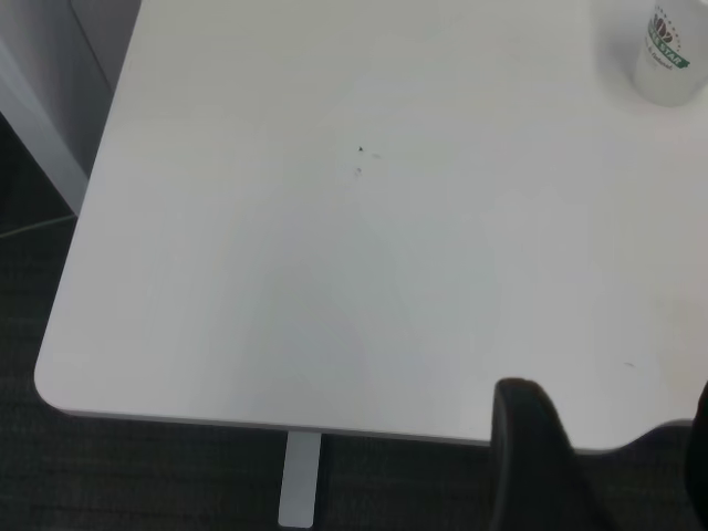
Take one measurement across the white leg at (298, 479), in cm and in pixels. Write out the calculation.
Actual span: about 5.8 cm
Endpoints: (284, 478), (317, 481)
Span in the image = sqrt((317 - 284)^2 + (481 - 478)^2) = 33 px
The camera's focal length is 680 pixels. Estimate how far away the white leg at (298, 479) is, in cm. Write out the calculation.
Depth = focal length * actual span / span in the image = 680 * 5.8 / 33 = 119.5 cm
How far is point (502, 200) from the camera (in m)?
0.540
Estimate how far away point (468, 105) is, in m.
0.579
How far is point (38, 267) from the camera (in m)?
1.389
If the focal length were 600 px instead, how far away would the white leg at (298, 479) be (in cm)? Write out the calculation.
Depth = focal length * actual span / span in the image = 600 * 5.8 / 33 = 105.5 cm
